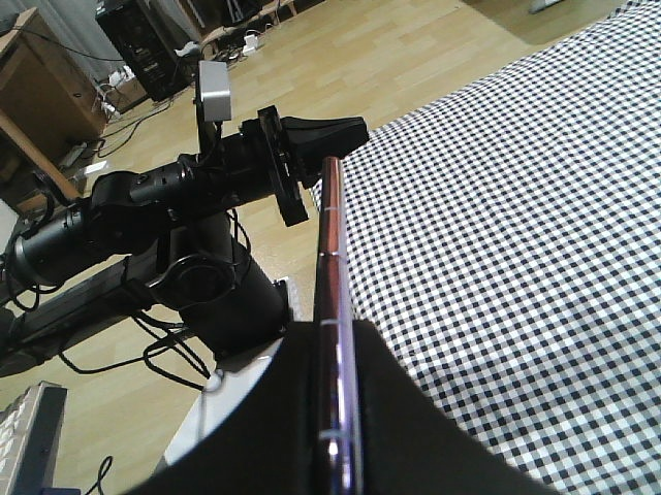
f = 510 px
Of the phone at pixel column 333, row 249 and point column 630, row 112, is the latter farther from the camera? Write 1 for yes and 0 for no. 1
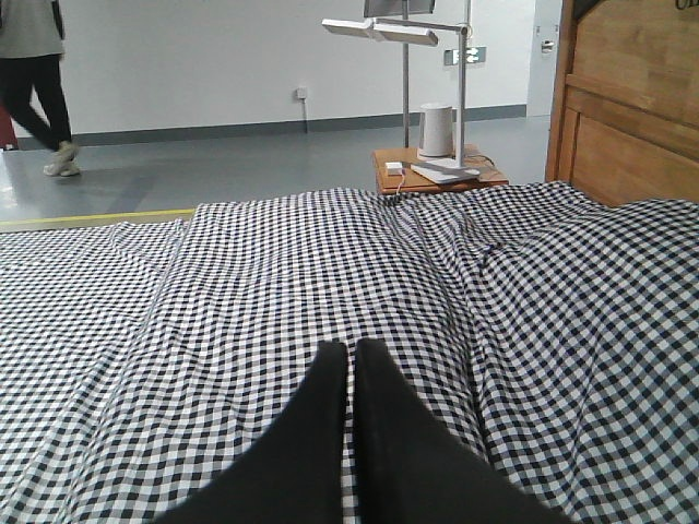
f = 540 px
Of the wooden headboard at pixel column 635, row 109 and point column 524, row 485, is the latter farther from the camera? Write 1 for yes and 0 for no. 0
